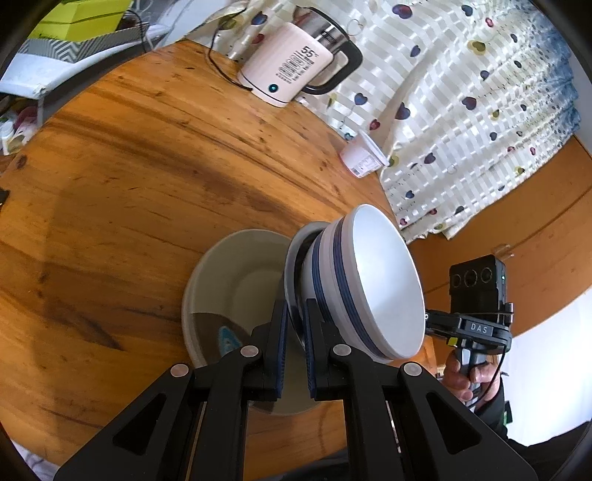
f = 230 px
* **the spot at pixel (292, 368) camera distance (mm):** 151
* **lens-to-bench at pixel (128, 185) distance (mm):** 151
* **range to the plate at pixel (229, 281) (mm):** 153
* **farther target (the spot at pixel (338, 300), the spot at pixel (320, 329)):** spot at pixel (338, 300)
* **closest between the spot at pixel (268, 185) and the spot at pixel (206, 141):** spot at pixel (206, 141)
* **estimated depth of the spot at pixel (281, 184) (mm):** 304
* **the spot at pixel (212, 178) camera distance (mm):** 222
